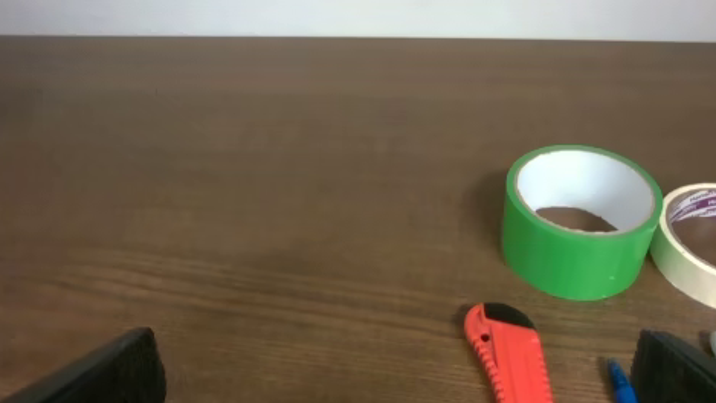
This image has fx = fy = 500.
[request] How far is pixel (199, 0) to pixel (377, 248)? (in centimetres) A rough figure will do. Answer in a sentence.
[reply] Measured point to point, pixel (199, 0) and pixel (377, 248) are 47 cm apart.
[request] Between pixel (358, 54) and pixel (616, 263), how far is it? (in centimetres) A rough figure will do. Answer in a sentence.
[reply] The segment joining pixel (616, 263) and pixel (358, 54) has a length of 40 cm.
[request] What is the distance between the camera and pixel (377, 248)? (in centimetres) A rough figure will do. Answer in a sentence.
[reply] Pixel (377, 248) sits 34 cm from the camera.
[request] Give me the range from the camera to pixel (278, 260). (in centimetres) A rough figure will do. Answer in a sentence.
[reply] The z-distance from the camera to pixel (278, 260) is 34 cm.
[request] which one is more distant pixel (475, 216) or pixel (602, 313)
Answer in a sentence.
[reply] Of the pair pixel (475, 216) and pixel (602, 313), the one farther out is pixel (475, 216).
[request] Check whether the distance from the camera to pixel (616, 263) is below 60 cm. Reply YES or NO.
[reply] YES.
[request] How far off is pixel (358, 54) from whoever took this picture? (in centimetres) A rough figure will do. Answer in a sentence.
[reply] The camera's distance to pixel (358, 54) comes out to 58 cm.
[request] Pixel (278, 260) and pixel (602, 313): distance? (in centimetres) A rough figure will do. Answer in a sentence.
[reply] distance from pixel (278, 260) to pixel (602, 313) is roughly 20 cm
